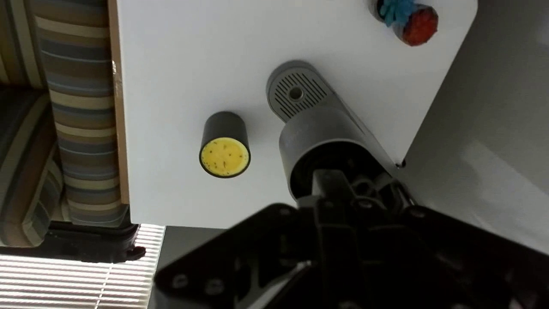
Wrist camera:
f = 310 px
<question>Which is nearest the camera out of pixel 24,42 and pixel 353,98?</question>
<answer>Pixel 353,98 sits closer.</answer>
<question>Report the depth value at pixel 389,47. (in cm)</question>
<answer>I'd say 58.3 centimeters.</answer>
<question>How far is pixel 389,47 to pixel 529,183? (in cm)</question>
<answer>Close to 38.9 centimeters.</answer>
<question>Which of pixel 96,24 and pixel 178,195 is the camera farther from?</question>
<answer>Pixel 178,195 is further away.</answer>
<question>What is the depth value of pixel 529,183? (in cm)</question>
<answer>I'd say 62.3 centimeters.</answer>
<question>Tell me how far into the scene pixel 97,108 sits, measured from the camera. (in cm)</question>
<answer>64.3 centimeters or so.</answer>
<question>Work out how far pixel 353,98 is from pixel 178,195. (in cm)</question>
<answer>Best guess: 43.7 centimeters.</answer>
